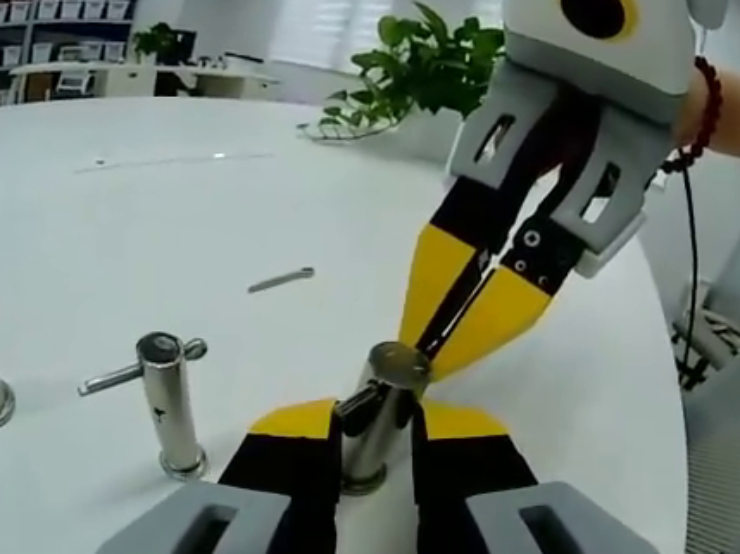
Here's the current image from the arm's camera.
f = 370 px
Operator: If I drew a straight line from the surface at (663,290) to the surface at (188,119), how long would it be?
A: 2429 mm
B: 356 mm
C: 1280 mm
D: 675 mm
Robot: A
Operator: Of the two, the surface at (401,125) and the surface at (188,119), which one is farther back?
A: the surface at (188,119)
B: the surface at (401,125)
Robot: B
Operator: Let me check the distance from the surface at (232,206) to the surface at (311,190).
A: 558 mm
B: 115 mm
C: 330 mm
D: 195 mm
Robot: B
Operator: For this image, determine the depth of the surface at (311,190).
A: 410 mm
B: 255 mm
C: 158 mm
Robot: A
